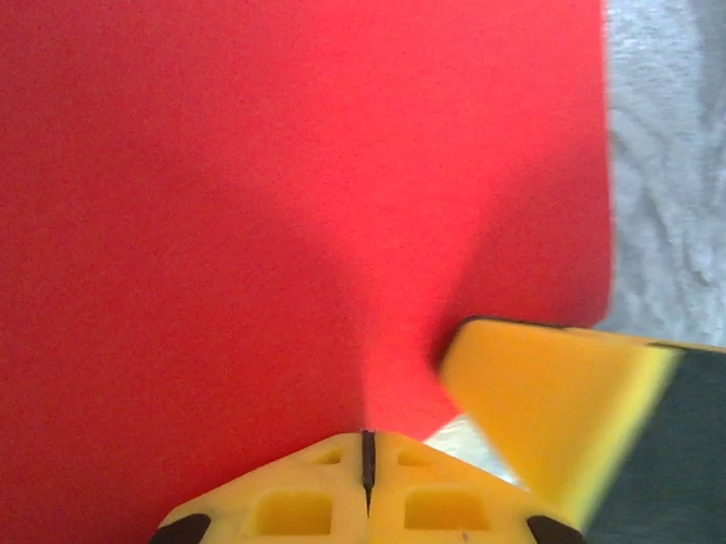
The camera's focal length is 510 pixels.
Need to know the nearer one: the spot at 511,333 or the spot at 260,175. The spot at 260,175 is closest.
Guess how far the spot at 658,499 is from the lens. Round it. Around 0.08 m.
What's the distance from my viewpoint to the spot at 260,30? Round it. Roughly 0.07 m from the viewpoint.
